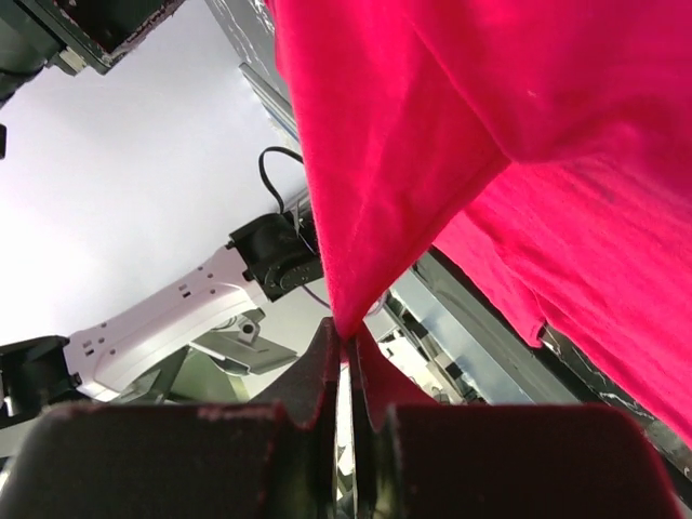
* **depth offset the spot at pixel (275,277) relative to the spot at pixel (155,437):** 418 millimeters.
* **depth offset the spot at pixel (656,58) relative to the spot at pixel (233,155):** -641 millimeters.
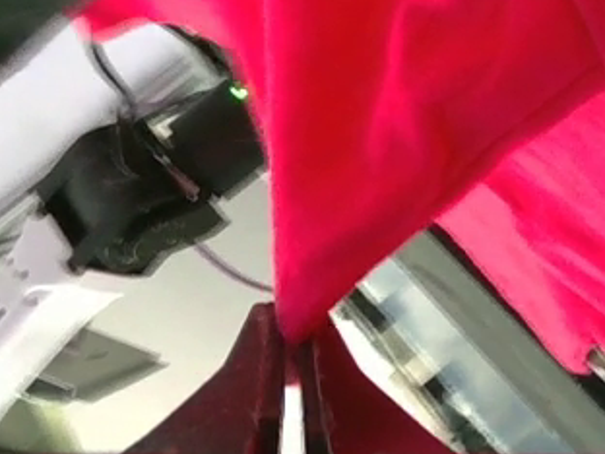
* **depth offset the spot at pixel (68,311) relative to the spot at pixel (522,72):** 344 millimeters.
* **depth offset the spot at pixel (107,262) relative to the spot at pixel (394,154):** 325 millimeters.
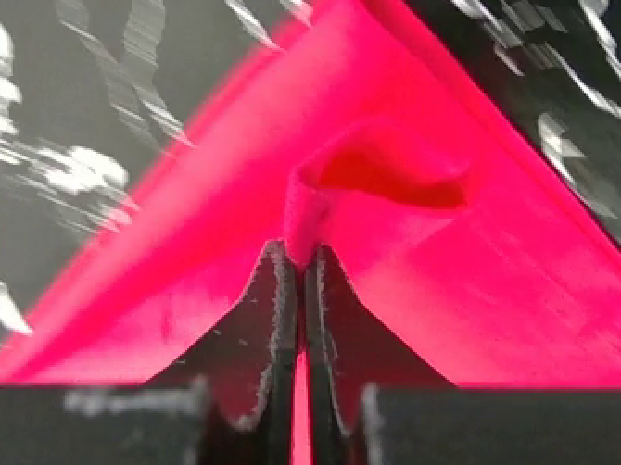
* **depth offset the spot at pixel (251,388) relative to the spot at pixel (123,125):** -169 millimeters.
